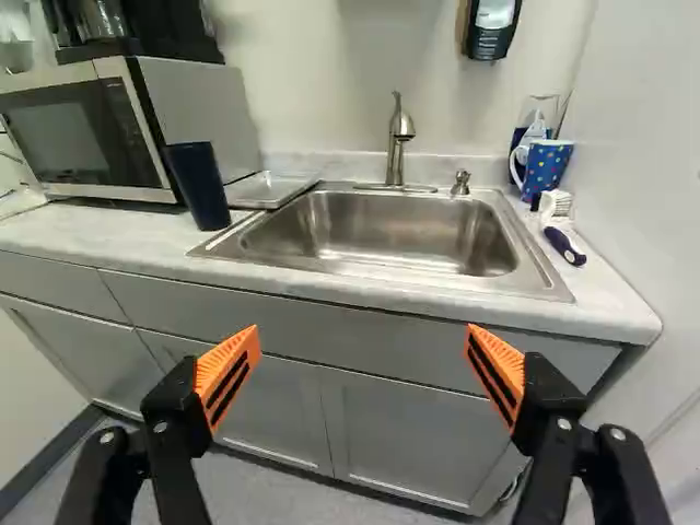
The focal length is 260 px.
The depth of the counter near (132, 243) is 20.5 inches.
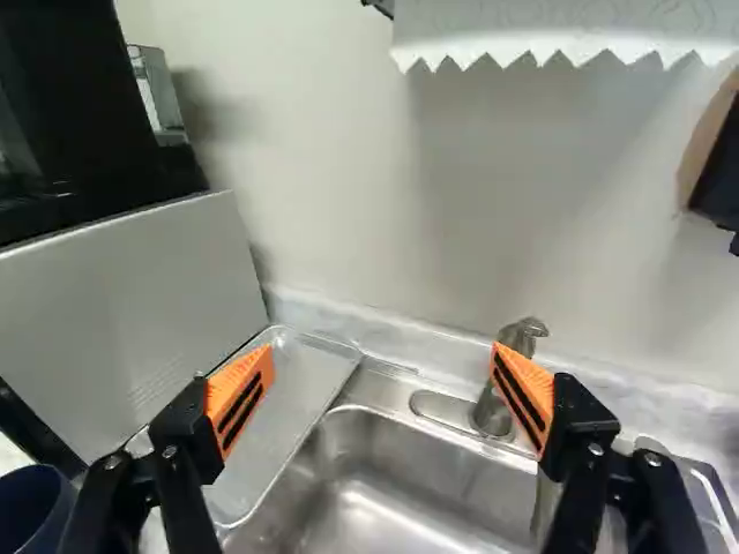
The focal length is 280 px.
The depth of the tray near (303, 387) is 19.9 inches.
